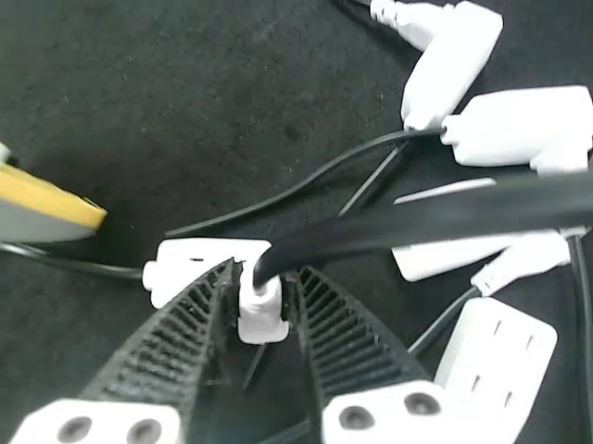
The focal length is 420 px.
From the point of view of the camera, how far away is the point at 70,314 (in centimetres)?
18.5

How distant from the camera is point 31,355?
0.593ft

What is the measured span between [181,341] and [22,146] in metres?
0.169

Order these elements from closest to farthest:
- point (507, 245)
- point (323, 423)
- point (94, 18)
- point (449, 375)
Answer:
point (323, 423), point (449, 375), point (507, 245), point (94, 18)

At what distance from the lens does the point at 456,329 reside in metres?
0.167

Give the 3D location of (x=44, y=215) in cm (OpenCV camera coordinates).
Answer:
(-8.9, 0.0, 15.2)

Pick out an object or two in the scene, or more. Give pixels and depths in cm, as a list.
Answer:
- angled plug (452, 61): 17.9 cm
- small white plug (261, 313): 12.1 cm
- slotted socket (497, 357): 15.2 cm

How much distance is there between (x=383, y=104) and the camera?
0.203 meters

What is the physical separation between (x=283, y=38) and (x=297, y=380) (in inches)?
6.52

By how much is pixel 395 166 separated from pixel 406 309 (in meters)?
0.065

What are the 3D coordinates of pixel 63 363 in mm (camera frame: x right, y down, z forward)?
(-96, 63, 179)

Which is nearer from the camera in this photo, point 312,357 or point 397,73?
point 312,357

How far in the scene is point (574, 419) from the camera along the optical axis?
16.3 cm

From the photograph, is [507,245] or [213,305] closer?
[213,305]

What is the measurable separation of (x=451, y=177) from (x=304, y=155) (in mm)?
68

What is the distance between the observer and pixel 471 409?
0.150 meters

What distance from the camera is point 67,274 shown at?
19.0cm

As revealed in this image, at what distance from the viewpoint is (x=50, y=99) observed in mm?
215
